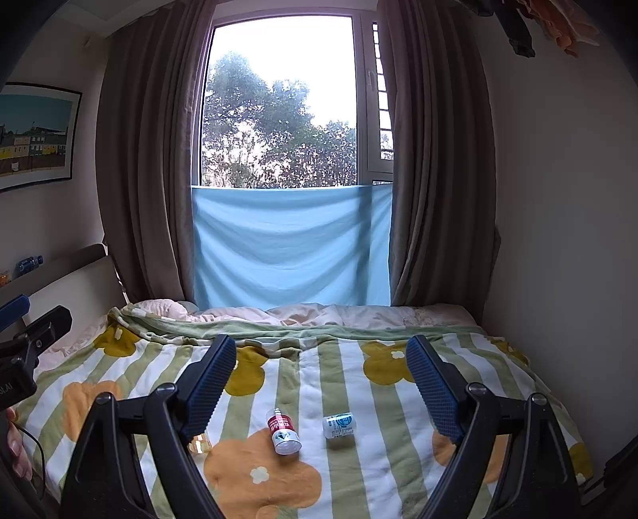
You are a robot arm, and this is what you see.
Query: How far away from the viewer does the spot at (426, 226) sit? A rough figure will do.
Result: 1010 millimetres.
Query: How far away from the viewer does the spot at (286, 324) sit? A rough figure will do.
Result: 981 millimetres.
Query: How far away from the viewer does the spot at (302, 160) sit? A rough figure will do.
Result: 1180 millimetres.
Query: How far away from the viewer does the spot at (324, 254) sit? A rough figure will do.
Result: 1274 millimetres.
